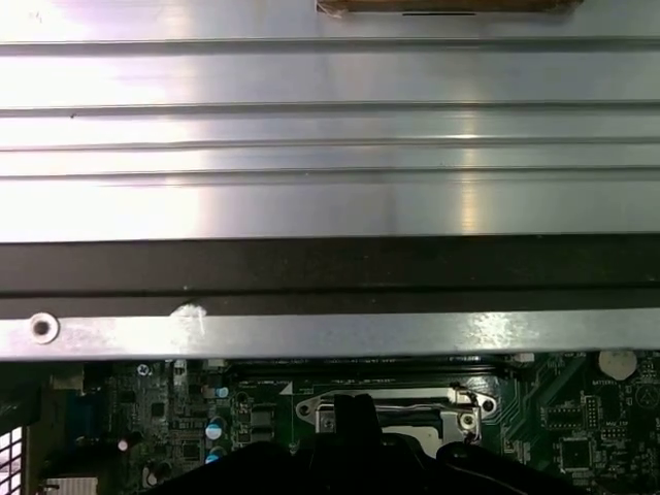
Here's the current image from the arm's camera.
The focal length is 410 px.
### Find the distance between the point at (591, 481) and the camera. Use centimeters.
20.7

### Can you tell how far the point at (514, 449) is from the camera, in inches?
8.2

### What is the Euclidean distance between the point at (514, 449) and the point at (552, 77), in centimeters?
21.2

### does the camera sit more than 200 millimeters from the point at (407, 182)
Yes.

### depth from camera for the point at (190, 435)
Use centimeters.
20.6

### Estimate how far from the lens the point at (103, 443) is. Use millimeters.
203

